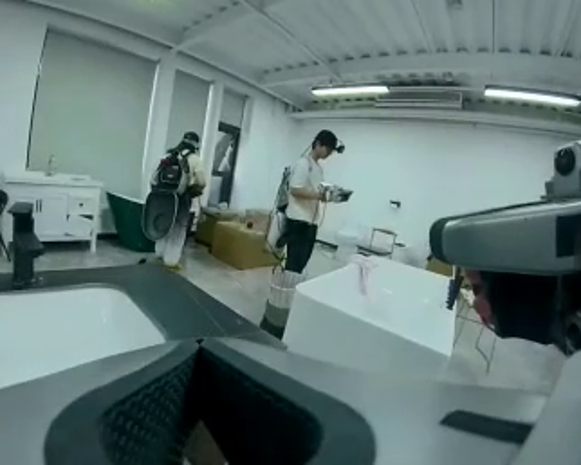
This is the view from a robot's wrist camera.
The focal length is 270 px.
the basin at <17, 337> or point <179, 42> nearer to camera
the basin at <17, 337>
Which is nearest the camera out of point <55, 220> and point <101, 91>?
point <55, 220>
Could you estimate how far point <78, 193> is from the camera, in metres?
2.10 m
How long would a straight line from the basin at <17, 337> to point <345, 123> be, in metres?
5.67 m
